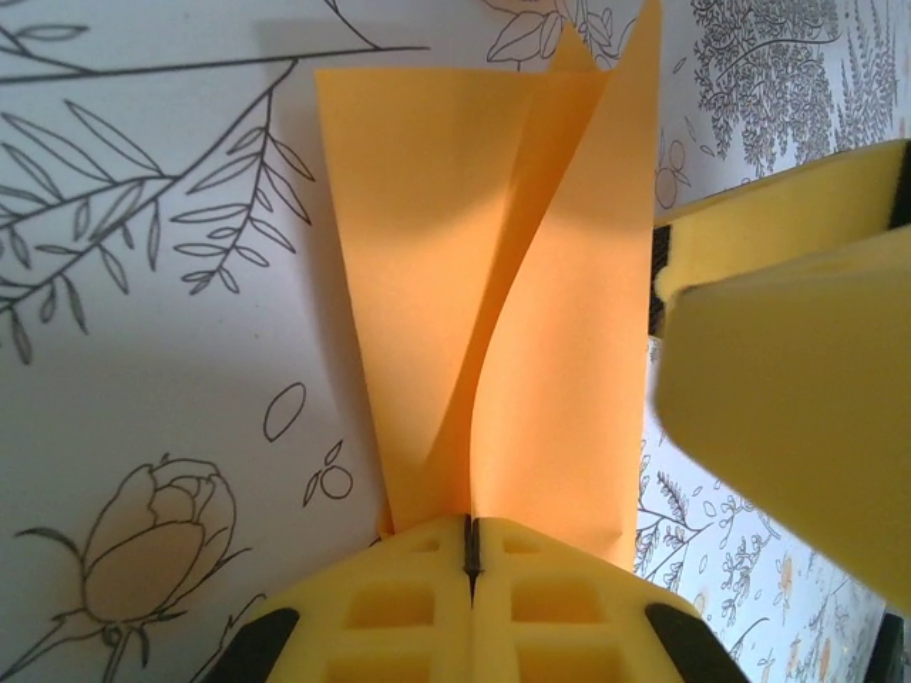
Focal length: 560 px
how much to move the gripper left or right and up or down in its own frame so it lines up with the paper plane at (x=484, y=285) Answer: It's 0.002 meters to the right and 0.041 meters up in the gripper's frame.
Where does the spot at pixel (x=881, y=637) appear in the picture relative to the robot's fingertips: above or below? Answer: In the picture, the spot at pixel (x=881, y=637) is below the robot's fingertips.
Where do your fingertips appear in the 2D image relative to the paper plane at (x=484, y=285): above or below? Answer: The fingertips appear below the paper plane at (x=484, y=285) in the 2D image.
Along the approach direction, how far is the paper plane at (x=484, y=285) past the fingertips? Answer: The paper plane at (x=484, y=285) is 0.016 meters ahead.
